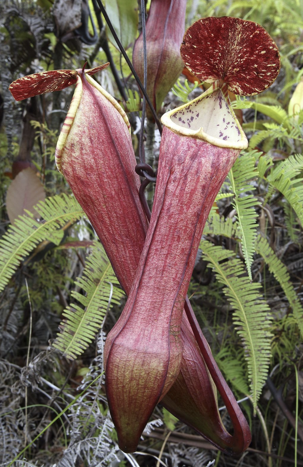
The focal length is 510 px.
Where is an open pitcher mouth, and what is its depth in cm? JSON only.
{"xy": [207, 121], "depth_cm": 31.0}
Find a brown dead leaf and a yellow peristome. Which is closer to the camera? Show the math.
Brown dead leaf: at (24, 194), depth ≈ 49.0 cm
Yellow peristome: at (74, 111), depth ≈ 27.8 cm
Depths: 27.8 < 49.0
Closer to the camera: yellow peristome
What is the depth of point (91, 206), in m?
0.292
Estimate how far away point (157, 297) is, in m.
0.269
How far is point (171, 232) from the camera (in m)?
0.270
